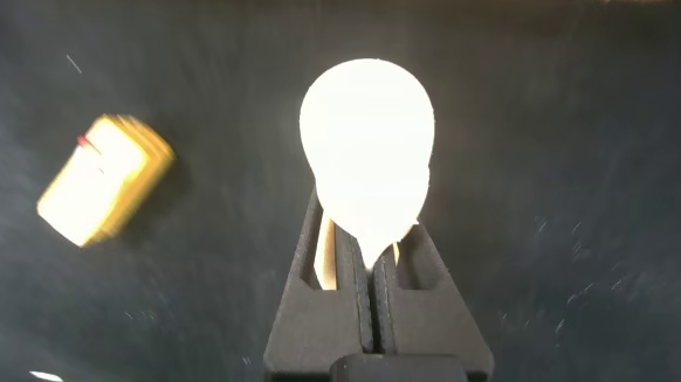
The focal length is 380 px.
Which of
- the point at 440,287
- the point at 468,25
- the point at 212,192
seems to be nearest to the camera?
the point at 440,287

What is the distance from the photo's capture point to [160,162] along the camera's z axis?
209 millimetres

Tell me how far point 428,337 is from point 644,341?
21.3 centimetres

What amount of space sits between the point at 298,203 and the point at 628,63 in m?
0.187

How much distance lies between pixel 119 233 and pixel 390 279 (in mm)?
199

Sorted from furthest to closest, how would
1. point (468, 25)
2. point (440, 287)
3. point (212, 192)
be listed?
point (212, 192)
point (468, 25)
point (440, 287)

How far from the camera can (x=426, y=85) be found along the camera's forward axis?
7.97 inches

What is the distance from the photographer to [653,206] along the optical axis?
207 mm

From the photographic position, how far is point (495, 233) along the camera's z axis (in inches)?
8.39

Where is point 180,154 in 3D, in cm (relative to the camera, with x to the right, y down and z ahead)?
(-9.2, -2.1, 21.5)

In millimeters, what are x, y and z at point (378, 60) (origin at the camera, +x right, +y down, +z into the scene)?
(20, -69, 201)

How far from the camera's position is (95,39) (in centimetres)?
20.6

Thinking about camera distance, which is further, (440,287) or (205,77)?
(205,77)

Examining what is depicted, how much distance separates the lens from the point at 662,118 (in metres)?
0.201

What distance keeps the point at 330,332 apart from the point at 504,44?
181 mm

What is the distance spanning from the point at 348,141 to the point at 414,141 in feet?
0.049

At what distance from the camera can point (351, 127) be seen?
3.36 inches

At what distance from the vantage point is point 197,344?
9.20 inches

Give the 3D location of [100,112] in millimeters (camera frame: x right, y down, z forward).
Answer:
(-139, -45, 213)

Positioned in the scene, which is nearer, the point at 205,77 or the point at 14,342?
the point at 205,77

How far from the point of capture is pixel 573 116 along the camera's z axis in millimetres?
202

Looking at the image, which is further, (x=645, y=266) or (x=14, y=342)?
(x=14, y=342)

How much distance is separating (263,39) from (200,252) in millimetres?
128
